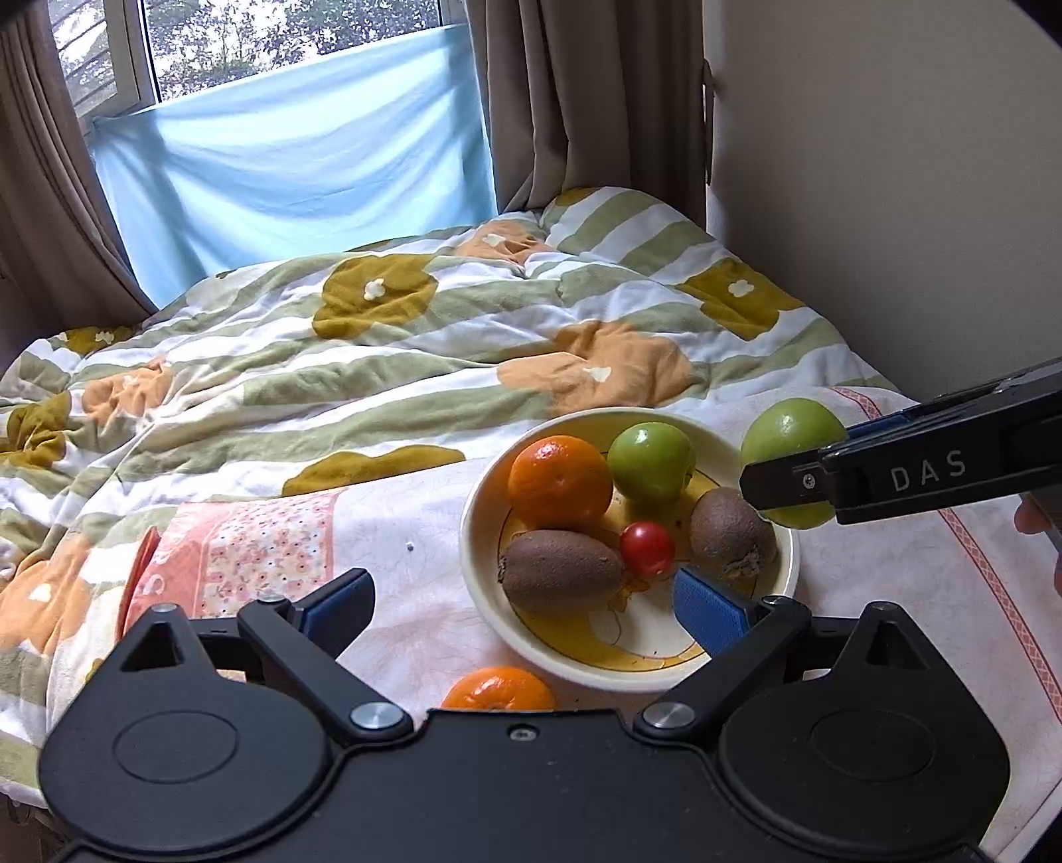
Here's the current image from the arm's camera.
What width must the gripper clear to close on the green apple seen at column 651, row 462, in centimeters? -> About 5.3 centimeters across.
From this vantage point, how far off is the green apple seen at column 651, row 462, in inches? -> About 11.5 inches.
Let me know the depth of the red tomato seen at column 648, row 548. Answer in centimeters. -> About 27.2 centimeters from the camera.
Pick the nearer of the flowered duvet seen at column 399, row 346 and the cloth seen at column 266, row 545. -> The nearer one is the cloth.
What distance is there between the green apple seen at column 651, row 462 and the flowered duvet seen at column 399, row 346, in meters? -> Around 0.615 meters, point to point.
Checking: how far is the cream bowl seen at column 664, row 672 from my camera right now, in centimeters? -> 22.3 centimeters or so.
